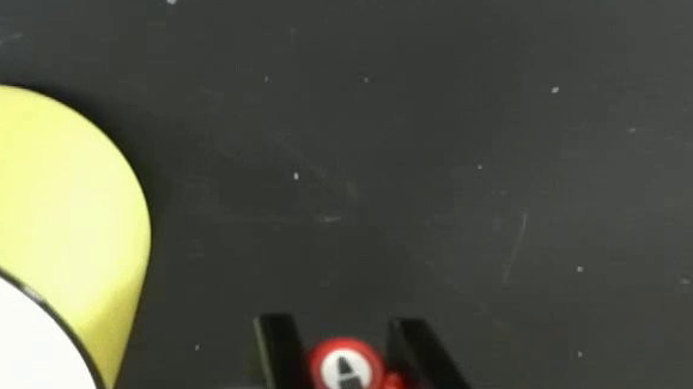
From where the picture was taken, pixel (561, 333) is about 11.6 inches away.
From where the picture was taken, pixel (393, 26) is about 9.5 inches away.
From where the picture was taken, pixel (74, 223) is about 7.9 inches away.
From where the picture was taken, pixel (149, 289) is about 11.1 inches away.
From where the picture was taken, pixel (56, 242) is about 7.4 inches away.
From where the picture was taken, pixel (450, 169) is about 10.4 inches away.
